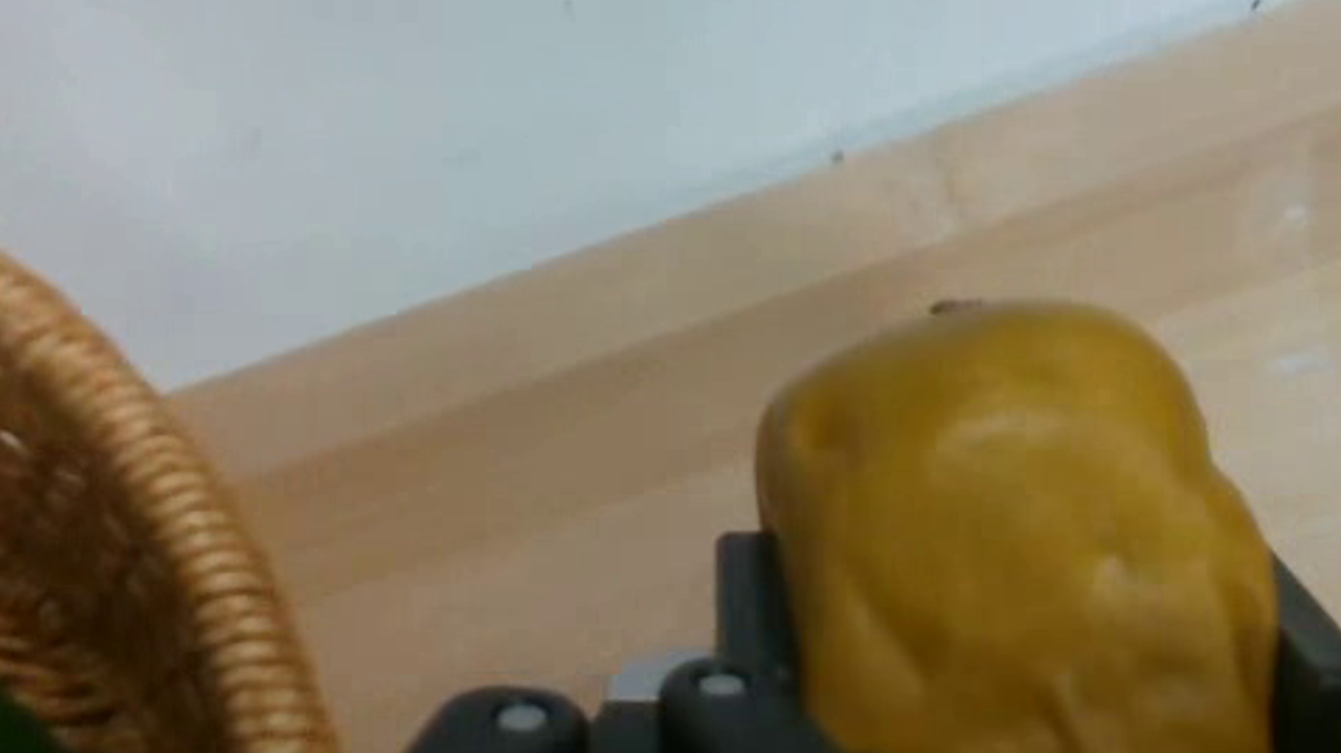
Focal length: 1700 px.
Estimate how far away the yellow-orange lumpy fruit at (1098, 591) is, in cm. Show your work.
Real size: about 4.3 cm
Edge pixels: (788, 591), (1274, 591)
Apparent size = 1274 - 788 = 486 px
Distance from the camera = focal length * real size / apparent size = 1700 * 4.3 / 486 = 15.0 cm
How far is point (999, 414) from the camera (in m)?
0.155
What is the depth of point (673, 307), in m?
0.283
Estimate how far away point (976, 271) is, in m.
0.280
